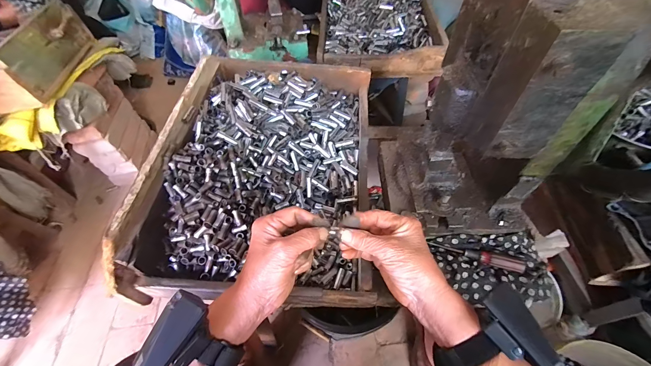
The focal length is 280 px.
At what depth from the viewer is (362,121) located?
598 mm

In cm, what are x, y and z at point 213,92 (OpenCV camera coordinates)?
(-22.3, -18.0, 56.2)

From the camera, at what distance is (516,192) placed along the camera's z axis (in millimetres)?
429

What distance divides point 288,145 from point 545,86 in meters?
0.39

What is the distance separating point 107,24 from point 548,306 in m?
2.08

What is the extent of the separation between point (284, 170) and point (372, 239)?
0.857 ft

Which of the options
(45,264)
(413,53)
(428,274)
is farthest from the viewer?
(45,264)

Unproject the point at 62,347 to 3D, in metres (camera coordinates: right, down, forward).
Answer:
(-0.697, 0.436, 0.748)

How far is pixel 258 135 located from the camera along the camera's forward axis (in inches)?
20.75

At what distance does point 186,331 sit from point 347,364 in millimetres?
608

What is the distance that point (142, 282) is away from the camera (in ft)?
1.32

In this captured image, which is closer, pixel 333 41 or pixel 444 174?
pixel 444 174

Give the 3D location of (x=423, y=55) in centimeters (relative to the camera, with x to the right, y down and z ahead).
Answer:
(23.0, -30.0, 66.7)

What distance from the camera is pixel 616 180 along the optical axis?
1.116 feet

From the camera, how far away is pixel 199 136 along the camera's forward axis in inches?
19.63

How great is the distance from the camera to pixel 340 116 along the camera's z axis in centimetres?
60.5

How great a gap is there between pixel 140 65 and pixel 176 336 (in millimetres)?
1865

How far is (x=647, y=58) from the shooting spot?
0.907 feet

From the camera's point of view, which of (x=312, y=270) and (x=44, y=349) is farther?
(x=44, y=349)

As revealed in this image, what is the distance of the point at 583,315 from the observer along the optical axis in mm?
690

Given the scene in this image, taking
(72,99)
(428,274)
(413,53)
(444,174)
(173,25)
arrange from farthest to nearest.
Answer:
(173,25) > (72,99) > (413,53) > (444,174) > (428,274)

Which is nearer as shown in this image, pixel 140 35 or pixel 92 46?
pixel 92 46

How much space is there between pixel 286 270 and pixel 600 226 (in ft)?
1.58
